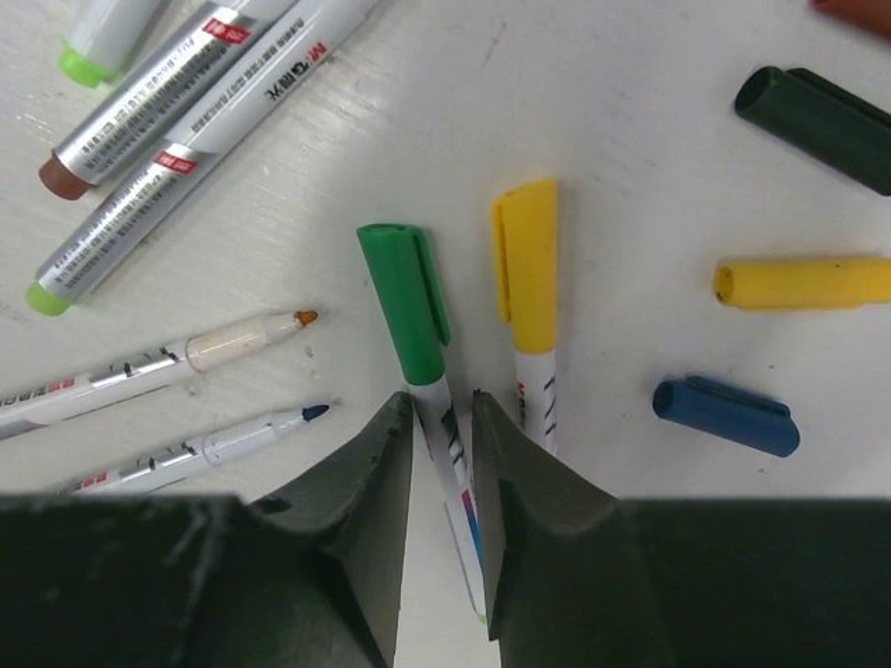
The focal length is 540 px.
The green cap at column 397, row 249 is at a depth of 0.120 metres.
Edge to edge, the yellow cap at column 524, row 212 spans 0.014 metres.
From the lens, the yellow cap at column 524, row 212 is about 0.119 metres away.
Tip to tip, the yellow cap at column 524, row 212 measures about 0.040 metres.
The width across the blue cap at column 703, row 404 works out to 0.014 metres.
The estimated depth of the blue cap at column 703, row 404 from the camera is 0.145 metres.
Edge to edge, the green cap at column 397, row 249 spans 0.014 metres.
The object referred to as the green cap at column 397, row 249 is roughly 0.040 metres long.
